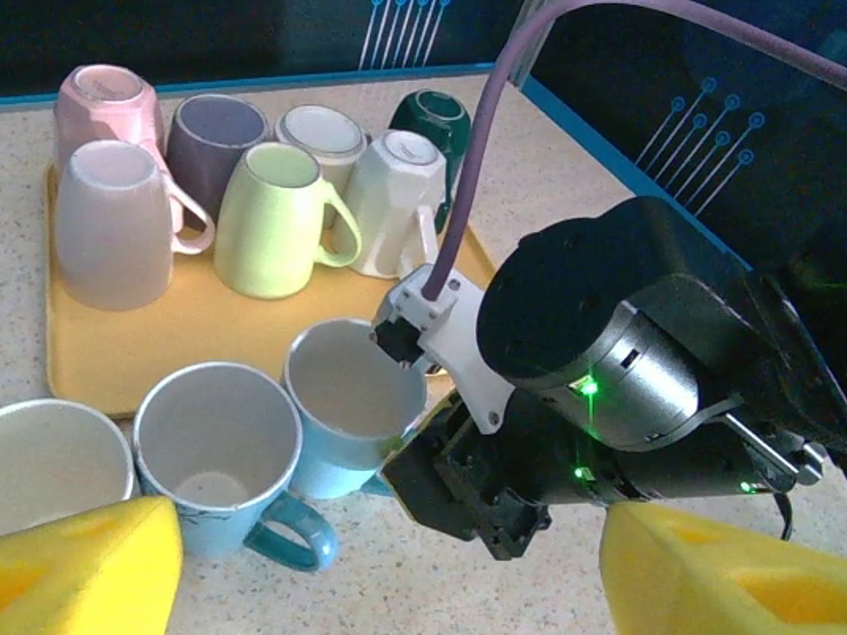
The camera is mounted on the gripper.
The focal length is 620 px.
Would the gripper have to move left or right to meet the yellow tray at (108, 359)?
left
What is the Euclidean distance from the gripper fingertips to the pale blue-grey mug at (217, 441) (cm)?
about 29.2 centimetres
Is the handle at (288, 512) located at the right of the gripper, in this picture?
no
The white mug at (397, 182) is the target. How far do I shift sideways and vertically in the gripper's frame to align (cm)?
0.4 centimetres right, then 6.0 centimetres down
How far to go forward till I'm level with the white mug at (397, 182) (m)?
about 0.409 metres
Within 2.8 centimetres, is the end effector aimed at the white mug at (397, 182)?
no
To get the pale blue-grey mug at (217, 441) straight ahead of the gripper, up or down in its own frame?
down
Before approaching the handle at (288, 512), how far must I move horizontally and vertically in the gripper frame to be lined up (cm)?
5.0 centimetres left, then 15.4 centimetres down
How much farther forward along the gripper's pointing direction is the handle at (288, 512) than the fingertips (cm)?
about 15.5 centimetres
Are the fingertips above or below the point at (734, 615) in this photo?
above
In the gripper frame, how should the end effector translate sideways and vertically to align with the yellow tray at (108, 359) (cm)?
19.4 centimetres left, then 15.1 centimetres down
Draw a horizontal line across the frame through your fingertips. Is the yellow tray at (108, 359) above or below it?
above
